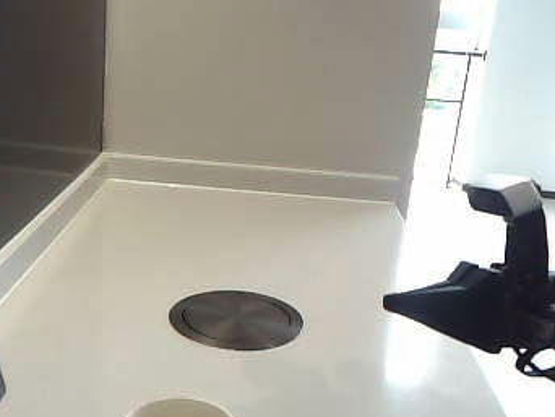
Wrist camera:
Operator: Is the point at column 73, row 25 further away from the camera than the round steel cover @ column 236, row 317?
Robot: Yes
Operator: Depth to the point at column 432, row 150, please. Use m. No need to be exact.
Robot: 3.98 metres
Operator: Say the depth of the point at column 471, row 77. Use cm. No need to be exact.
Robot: 384 centimetres
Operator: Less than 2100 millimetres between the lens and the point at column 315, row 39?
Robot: Yes
